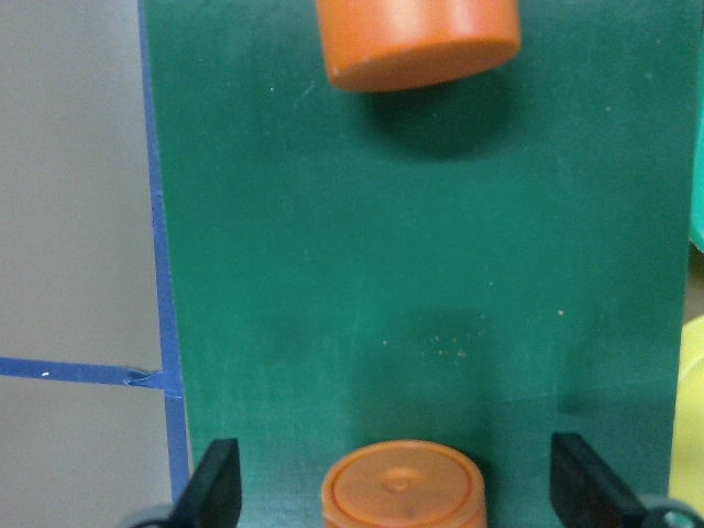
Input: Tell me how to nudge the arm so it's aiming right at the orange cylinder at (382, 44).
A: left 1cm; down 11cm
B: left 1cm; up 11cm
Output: B
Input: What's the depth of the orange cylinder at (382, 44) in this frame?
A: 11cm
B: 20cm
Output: A
